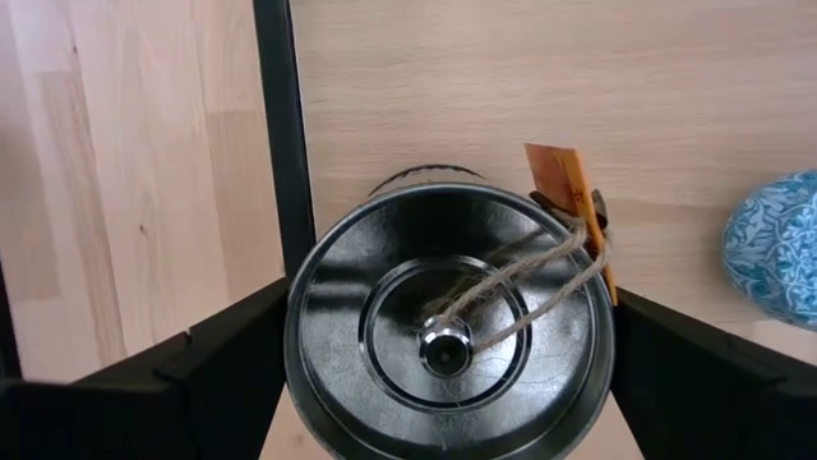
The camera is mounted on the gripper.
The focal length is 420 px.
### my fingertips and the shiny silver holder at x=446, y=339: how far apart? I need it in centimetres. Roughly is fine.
About 3 centimetres straight-line.

